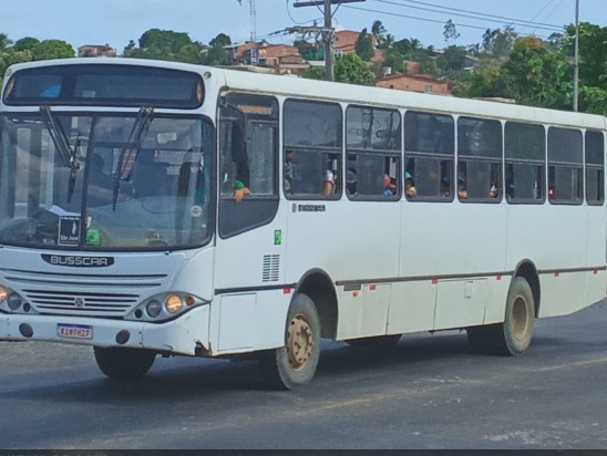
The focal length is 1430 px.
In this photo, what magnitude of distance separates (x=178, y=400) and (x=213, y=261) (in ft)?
5.19

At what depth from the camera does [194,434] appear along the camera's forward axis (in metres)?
11.4

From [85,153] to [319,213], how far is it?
2762 mm

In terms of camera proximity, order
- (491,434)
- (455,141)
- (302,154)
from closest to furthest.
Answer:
(491,434)
(302,154)
(455,141)

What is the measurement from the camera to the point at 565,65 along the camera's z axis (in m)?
46.2

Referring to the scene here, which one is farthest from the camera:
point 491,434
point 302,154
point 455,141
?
point 455,141

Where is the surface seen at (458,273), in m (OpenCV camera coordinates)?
(1.91, 0.57, 17.66)

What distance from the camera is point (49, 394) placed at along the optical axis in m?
14.0

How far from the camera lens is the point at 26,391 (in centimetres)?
1442

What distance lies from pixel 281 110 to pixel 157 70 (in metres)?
1.50

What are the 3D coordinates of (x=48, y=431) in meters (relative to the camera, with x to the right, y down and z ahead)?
(-2.03, 1.62, 11.37)

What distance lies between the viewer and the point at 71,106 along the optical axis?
13.3 metres

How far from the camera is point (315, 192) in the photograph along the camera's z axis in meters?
14.7

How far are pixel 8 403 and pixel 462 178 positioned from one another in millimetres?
6949

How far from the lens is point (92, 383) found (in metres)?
15.1

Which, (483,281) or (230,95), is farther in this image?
(483,281)

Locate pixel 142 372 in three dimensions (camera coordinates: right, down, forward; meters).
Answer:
(-1.73, 1.56, 15.40)

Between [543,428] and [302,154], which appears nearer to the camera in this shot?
[543,428]

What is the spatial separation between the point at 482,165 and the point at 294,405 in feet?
19.7

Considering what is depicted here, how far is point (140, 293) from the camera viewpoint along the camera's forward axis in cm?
1281

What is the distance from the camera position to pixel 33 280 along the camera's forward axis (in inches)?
520

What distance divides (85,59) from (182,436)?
4.12m
